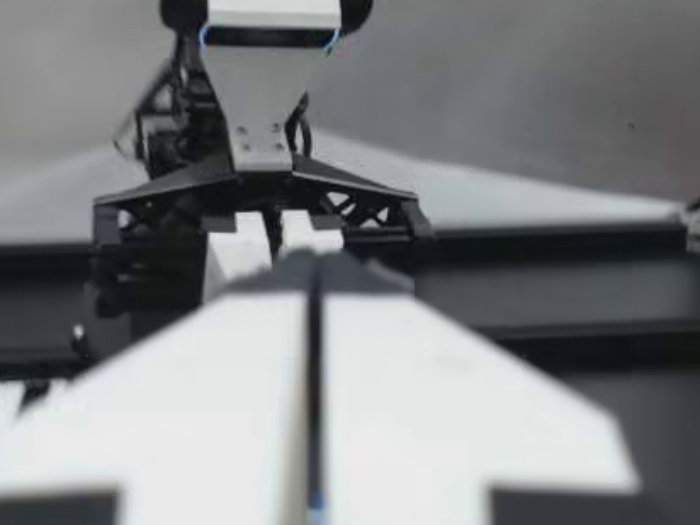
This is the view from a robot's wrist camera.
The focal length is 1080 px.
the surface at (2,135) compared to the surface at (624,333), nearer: the surface at (624,333)
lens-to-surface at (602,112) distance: 95.5 centimeters
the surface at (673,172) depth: 98.7 centimeters
